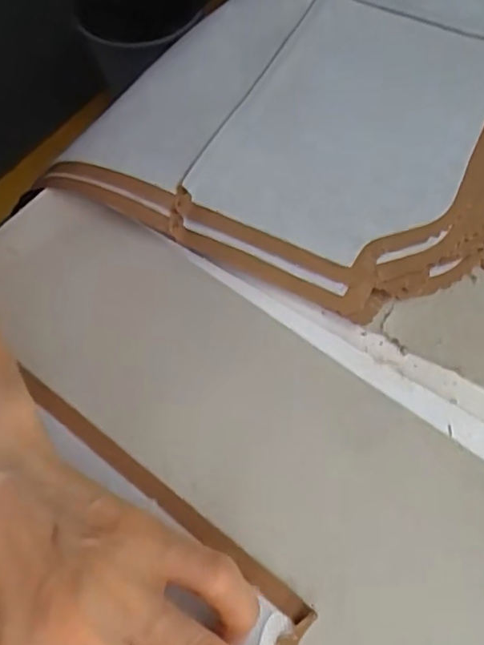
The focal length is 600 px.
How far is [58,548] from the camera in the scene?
0.200m

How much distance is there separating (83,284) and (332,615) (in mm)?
185

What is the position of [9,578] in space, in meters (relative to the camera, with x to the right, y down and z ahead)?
(-0.072, 0.079, 0.193)

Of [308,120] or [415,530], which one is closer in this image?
[415,530]

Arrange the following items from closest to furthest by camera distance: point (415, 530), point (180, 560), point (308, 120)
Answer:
point (180, 560) → point (415, 530) → point (308, 120)

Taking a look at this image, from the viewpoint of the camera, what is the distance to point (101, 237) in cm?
30.9

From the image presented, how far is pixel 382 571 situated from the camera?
23.5 cm

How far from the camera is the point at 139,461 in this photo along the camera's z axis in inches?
9.99

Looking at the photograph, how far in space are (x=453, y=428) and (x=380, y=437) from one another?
3.5cm

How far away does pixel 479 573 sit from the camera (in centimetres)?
23.7

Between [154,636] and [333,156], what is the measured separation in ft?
0.800

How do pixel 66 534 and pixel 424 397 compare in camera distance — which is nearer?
pixel 66 534

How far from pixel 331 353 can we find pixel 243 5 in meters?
0.260

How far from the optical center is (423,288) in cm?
29.7

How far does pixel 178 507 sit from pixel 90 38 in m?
1.198

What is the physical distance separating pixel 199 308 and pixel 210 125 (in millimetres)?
108

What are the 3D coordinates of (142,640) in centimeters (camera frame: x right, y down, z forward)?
(-3.0, 9.6, 18.9)

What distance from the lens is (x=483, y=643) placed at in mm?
226

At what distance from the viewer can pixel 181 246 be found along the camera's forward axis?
0.992 feet

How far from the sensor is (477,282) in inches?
11.93

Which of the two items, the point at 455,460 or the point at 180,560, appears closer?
the point at 180,560

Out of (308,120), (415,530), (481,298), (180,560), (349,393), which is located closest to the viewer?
(180,560)

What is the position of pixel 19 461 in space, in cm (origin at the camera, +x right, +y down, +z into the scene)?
(-7.9, 5.0, 22.2)
